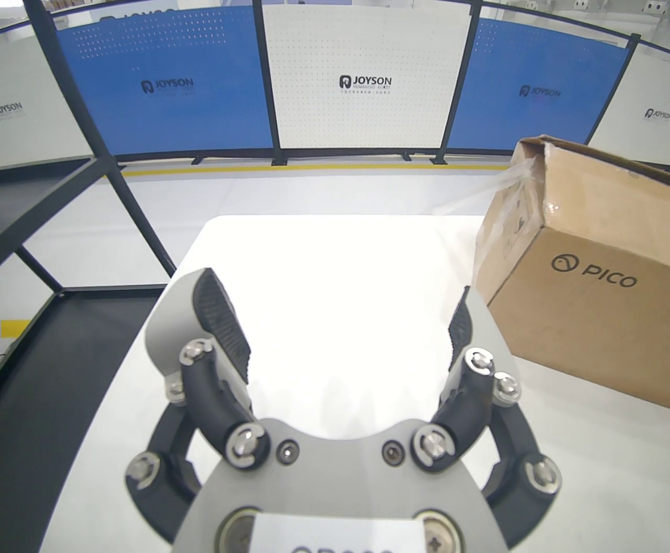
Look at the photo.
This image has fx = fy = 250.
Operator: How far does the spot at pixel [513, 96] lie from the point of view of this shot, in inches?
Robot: 79.0 inches
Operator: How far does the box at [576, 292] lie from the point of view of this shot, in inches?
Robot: 8.2 inches
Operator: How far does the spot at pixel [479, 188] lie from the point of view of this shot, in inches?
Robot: 76.9 inches
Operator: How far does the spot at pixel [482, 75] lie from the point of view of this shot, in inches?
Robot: 74.4 inches
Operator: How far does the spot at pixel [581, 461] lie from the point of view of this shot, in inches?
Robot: 8.3 inches
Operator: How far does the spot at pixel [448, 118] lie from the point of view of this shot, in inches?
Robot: 83.4 inches
